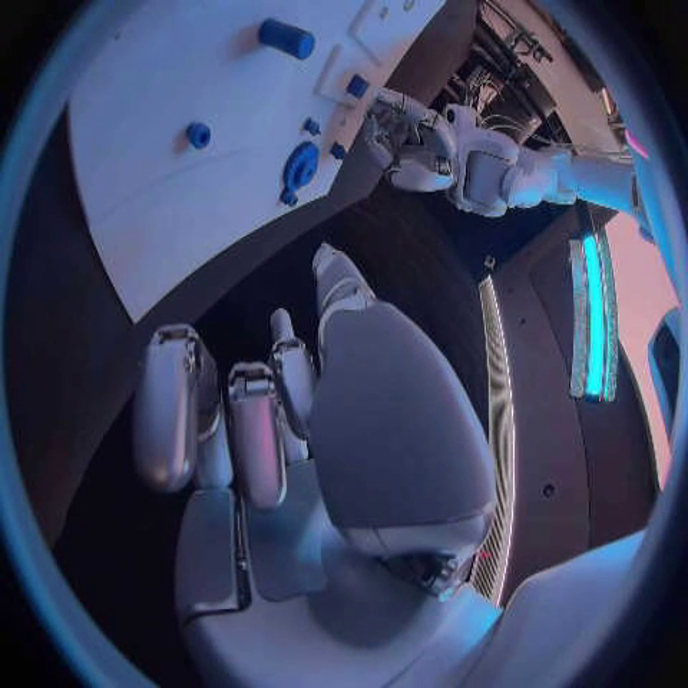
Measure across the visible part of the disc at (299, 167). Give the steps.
True size ≈ 5.6 cm
Opposite edges: (288, 187), (313, 145)
Size in the image = sqrt((313 - 288)^2 + (187 - 145)^2) = 49 px
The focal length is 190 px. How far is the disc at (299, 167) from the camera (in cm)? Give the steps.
Depth = focal length * true size / size in the image = 190 * 5.6 / 49 = 21.7 cm
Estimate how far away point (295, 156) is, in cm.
19.3
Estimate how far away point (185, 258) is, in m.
0.156
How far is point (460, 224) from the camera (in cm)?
199.2
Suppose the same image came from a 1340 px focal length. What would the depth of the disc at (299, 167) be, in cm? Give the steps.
Depth = focal length * true size / size in the image = 1340 * 5.6 / 49 = 153.1 cm
